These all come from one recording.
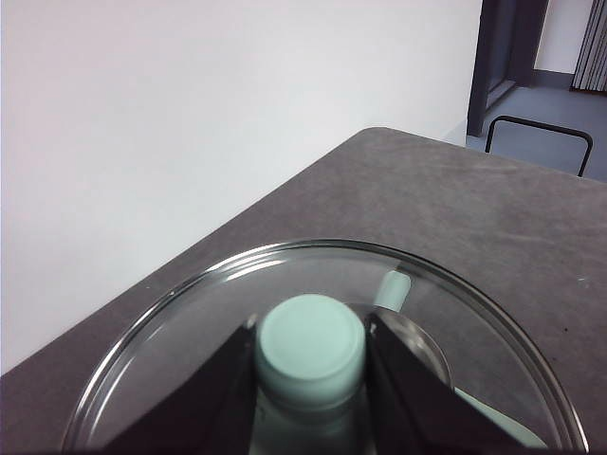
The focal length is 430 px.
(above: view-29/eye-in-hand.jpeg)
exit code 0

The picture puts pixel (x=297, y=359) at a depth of 103mm.
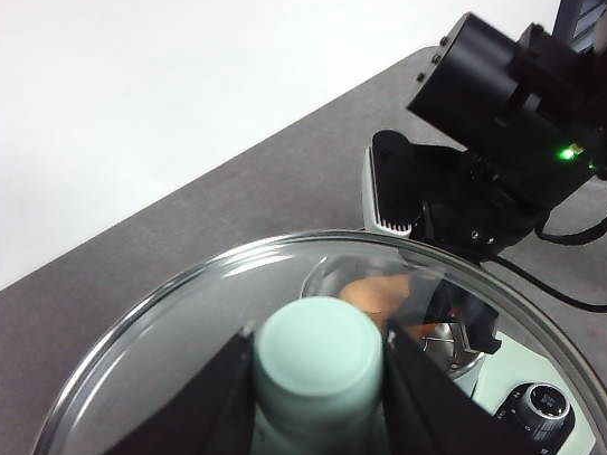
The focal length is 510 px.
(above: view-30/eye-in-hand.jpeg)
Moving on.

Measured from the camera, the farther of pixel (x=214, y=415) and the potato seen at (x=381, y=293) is the potato seen at (x=381, y=293).
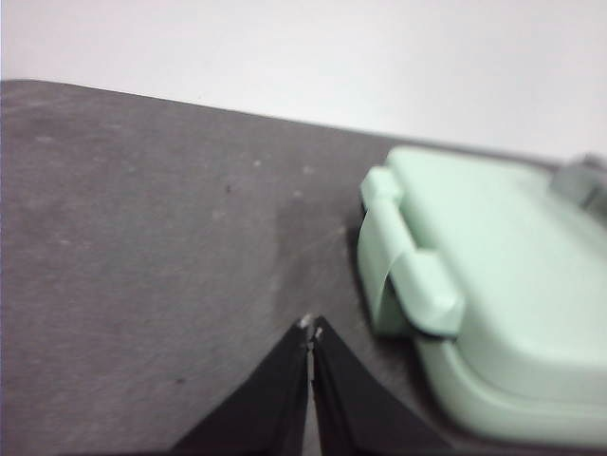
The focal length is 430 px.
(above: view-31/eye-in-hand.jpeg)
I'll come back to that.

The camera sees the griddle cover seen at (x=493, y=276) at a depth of 240mm.
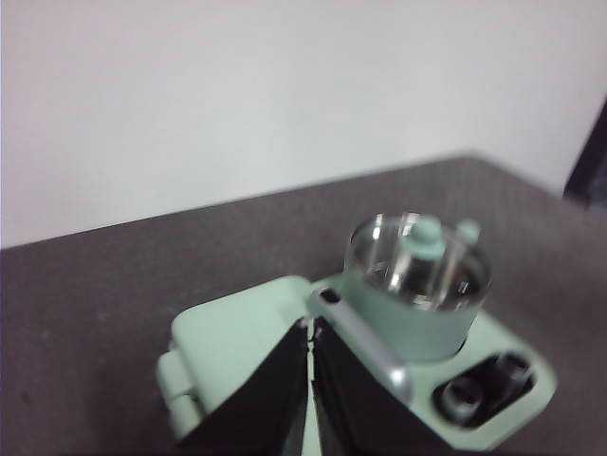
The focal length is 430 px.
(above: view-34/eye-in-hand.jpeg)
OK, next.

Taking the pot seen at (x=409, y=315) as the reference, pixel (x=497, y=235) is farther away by 394mm.
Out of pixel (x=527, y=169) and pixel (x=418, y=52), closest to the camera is pixel (x=418, y=52).
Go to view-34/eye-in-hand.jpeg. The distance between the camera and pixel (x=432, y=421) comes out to 402mm.
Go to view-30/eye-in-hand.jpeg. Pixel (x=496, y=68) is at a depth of 242mm.
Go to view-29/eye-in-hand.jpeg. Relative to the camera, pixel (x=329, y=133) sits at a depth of 925mm.
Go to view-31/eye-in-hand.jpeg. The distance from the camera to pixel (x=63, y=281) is 296mm.
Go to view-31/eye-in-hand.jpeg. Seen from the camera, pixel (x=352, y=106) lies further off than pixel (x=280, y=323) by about 413mm.
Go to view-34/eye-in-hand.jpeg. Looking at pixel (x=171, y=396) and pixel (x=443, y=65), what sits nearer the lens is pixel (x=171, y=396).
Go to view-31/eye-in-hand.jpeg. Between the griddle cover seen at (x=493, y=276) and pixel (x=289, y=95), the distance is 531mm.
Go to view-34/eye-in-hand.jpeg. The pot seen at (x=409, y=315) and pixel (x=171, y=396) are 234mm apart.
